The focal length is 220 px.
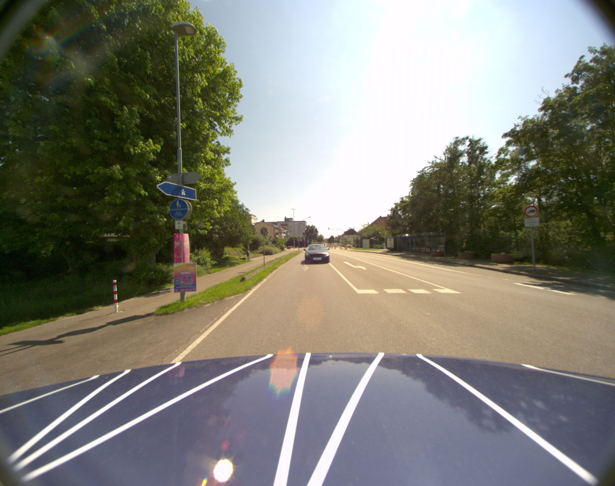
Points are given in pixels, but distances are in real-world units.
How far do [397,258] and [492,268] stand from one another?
1033 centimetres

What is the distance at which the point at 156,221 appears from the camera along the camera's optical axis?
27.3 ft

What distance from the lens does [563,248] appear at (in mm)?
13069

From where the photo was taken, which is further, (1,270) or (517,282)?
(1,270)

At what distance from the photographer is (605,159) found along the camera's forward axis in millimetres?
10121

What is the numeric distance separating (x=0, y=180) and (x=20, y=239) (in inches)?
147

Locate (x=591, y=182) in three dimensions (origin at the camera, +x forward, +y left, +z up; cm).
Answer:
(1049, -1372, 306)

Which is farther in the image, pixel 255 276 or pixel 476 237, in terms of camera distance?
pixel 476 237

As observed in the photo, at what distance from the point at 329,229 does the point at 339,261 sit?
52.2 meters

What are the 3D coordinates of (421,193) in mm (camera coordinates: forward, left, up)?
(24527, -12817, 5863)

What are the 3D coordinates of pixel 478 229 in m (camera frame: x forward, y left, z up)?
(21.02, -16.53, 1.59)

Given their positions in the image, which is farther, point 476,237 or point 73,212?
point 476,237

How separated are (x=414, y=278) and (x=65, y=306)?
43.6 feet

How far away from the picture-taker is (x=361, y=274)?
10995 millimetres

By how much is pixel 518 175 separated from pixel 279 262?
16716 millimetres

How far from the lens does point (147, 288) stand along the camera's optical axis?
10.5 m

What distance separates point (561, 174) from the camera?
1072cm

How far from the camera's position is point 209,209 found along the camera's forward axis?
36.6ft

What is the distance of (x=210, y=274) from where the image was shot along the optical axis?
1548 centimetres

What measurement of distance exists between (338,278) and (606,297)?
849 cm

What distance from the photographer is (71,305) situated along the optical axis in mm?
7385

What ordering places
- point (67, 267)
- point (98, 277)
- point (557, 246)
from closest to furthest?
point (98, 277)
point (67, 267)
point (557, 246)

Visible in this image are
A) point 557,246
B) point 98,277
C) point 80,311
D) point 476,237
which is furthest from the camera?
point 476,237
